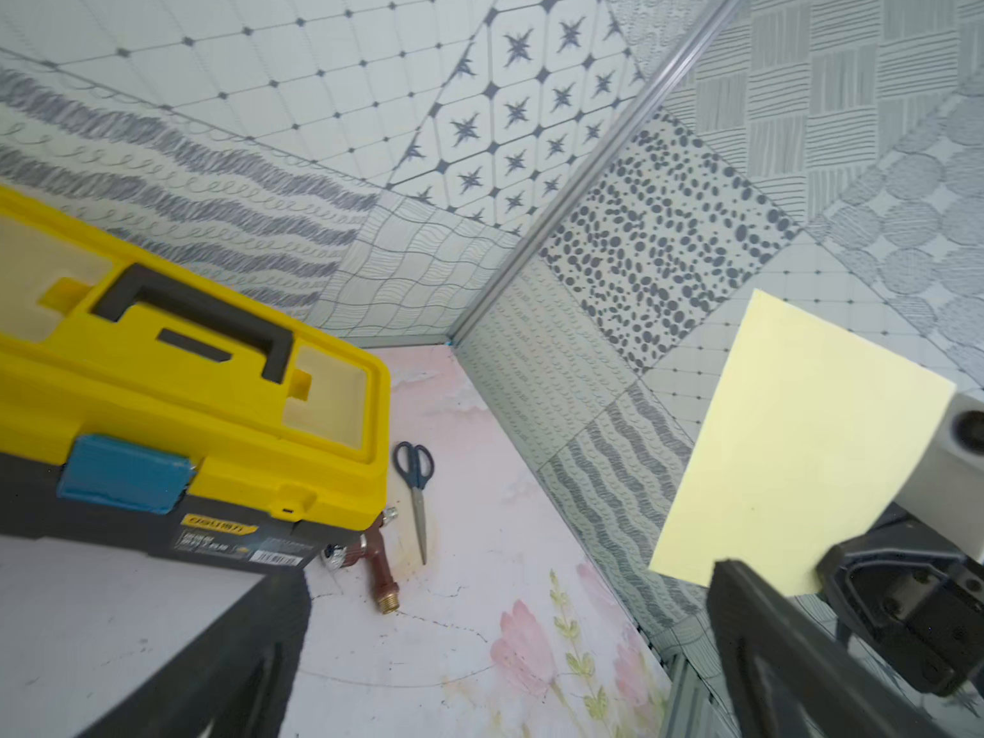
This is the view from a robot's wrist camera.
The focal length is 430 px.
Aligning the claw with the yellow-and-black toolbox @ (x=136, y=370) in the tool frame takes 25 centimetres left and 6 centimetres down.
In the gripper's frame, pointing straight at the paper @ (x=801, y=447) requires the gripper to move down.
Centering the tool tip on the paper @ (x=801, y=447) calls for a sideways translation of 13 centimetres right.
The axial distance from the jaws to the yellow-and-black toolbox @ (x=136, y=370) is 19 centimetres.
